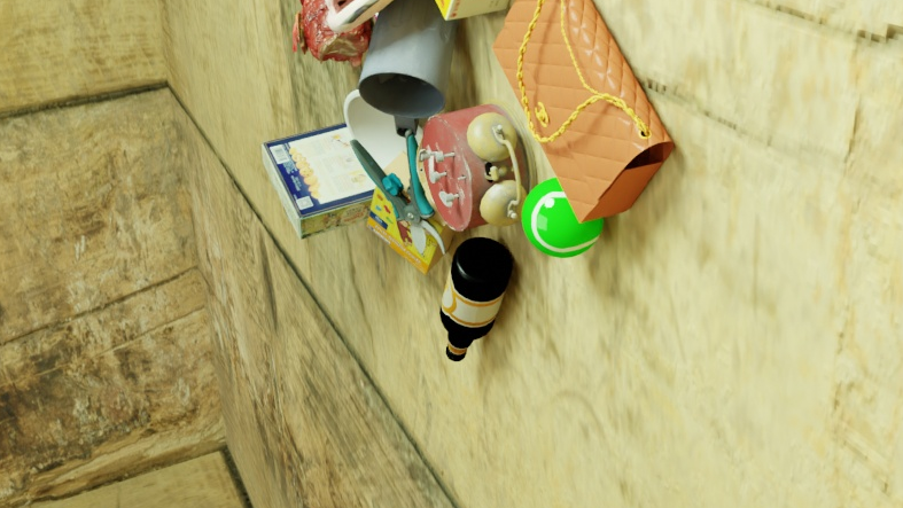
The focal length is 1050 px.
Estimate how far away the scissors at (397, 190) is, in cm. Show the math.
Opposite edges: (352, 140), (425, 250)
Physical size across the line of sight: about 13.4 cm
Size in pixels = sqrt((425 - 352)^2 + (250 - 140)^2) = 132 px
Depth = focal length * physical size / size in pixels = 1050 * 13.4 / 132 = 106.6 cm
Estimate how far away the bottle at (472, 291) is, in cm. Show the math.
Opposite edges: (489, 238), (458, 361)
Physical size across the line of sight: about 13.2 cm
Size in pixels = sqrt((489 - 458)^2 + (361 - 238)^2) = 127 px
Depth = focal length * physical size / size in pixels = 1050 * 13.2 / 127 = 109.1 cm
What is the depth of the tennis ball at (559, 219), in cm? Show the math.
Opposite edges: (526, 195), (587, 250)
Physical size across the line of sight: about 6.6 cm
Size in pixels = sqrt((587 - 526)^2 + (250 - 195)^2) = 82 px
Depth = focal length * physical size / size in pixels = 1050 * 6.6 / 82 = 84.5 cm
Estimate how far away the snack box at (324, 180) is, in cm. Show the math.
Opposite edges: (301, 133), (339, 226)
Physical size across the line of sight: about 12.4 cm
Size in pixels = sqrt((339 - 301)^2 + (226 - 133)^2) = 100 px
Depth = focal length * physical size / size in pixels = 1050 * 12.4 / 100 = 130.2 cm
